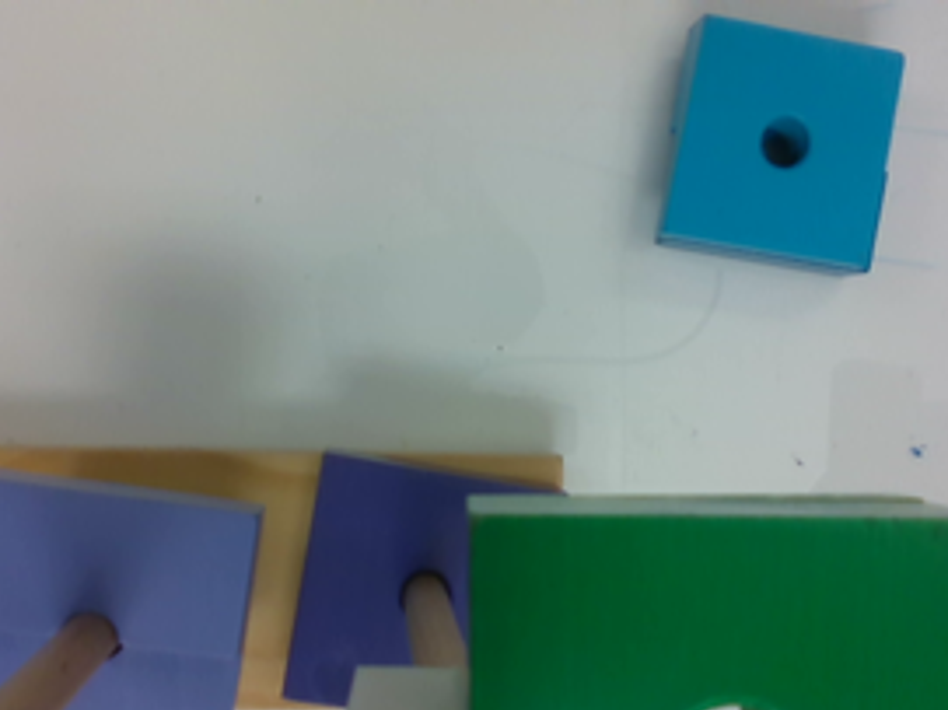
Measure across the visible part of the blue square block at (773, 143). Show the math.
True span ≈ 6.8 cm
Edges: (676, 128), (883, 162)
Span in the image = √((883 − 676)² + (162 − 128)²) = 210 px
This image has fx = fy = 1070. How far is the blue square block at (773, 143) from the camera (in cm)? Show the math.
Distance from the camera = focal length × true span / span in the image = 1070 × 6.8 / 210 = 34.6 cm
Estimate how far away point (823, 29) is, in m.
0.372
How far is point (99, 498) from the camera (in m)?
0.274
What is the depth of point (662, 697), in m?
0.107
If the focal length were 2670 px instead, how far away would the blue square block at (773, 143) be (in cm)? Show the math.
Distance from the camera = focal length × true span / span in the image = 2670 × 6.8 / 210 = 86.5 cm
